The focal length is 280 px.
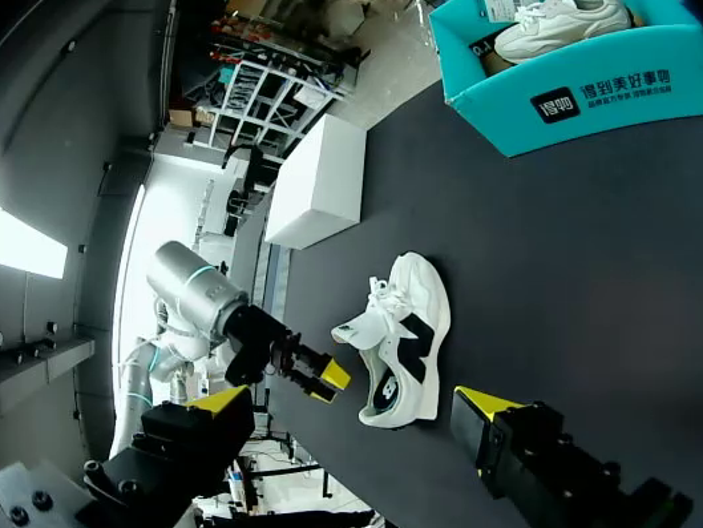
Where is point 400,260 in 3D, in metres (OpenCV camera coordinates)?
(0.083, -0.007, 0.468)

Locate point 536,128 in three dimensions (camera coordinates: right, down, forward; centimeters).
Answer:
(24.8, -19.2, 28.7)

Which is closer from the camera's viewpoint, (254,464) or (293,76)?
(293,76)

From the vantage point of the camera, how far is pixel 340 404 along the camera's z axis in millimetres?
626

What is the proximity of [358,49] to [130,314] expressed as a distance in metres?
5.25

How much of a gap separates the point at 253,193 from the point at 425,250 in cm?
365.6

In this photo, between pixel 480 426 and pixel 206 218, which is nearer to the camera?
pixel 480 426

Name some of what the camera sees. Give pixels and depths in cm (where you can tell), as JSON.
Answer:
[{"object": "shoebox", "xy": [653, 89]}, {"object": "shoe", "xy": [403, 337], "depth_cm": 39.3}]

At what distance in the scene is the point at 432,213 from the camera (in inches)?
19.77

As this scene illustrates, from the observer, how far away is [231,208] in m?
3.56

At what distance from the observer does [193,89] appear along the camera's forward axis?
8.636ft

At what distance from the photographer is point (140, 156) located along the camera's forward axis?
365.5 cm

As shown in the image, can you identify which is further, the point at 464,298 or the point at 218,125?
the point at 218,125

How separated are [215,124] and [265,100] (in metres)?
0.89

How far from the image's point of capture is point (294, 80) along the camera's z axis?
2834mm

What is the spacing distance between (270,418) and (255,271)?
115.1 centimetres

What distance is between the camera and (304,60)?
2706 mm

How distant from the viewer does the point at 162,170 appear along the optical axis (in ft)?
12.72
